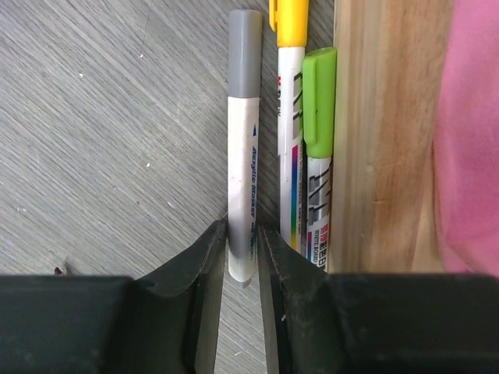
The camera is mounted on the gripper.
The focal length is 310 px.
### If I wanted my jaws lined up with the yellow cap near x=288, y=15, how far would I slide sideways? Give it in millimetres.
right: 17 millimetres

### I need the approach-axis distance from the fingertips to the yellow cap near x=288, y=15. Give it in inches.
~1.3 inches

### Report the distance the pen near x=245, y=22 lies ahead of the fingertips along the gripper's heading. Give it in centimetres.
~3.4 centimetres

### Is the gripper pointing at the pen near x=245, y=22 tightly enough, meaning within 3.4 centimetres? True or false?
false

